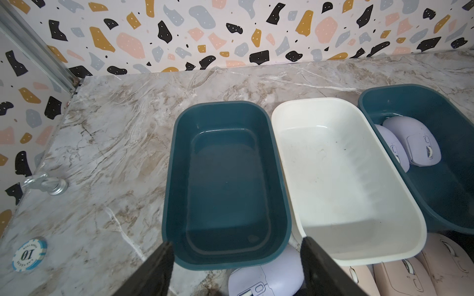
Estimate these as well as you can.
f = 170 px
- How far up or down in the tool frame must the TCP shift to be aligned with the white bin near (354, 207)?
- 11.0 centimeters down.
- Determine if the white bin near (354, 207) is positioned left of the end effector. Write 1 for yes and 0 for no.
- 0
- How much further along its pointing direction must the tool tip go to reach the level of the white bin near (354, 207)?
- 14.7 centimeters forward.
